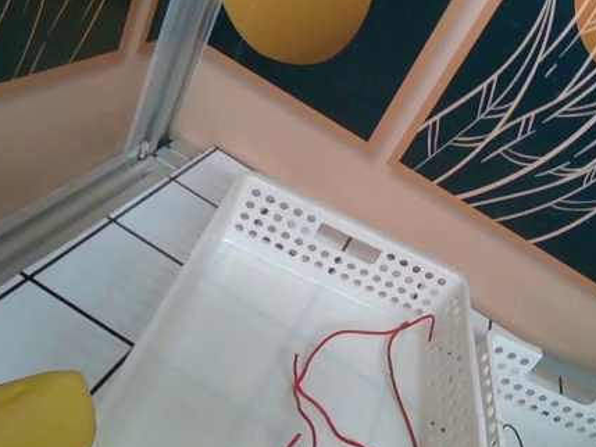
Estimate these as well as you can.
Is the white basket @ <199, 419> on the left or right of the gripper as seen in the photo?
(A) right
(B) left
(B)

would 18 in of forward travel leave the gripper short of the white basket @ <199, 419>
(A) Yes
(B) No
(B)

